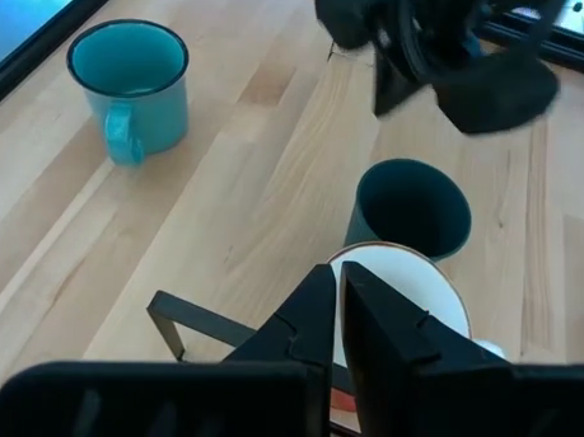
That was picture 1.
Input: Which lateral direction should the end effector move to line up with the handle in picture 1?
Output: left
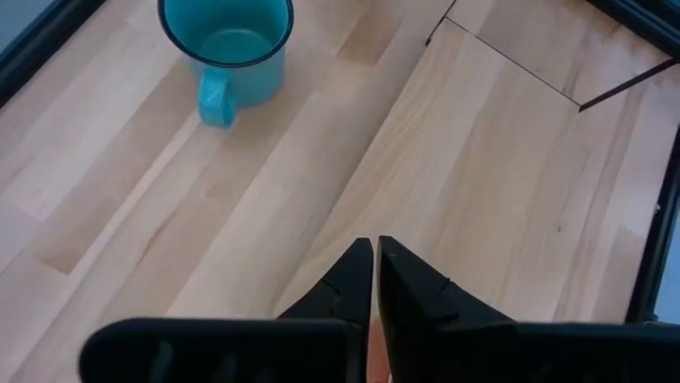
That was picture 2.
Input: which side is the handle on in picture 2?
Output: left
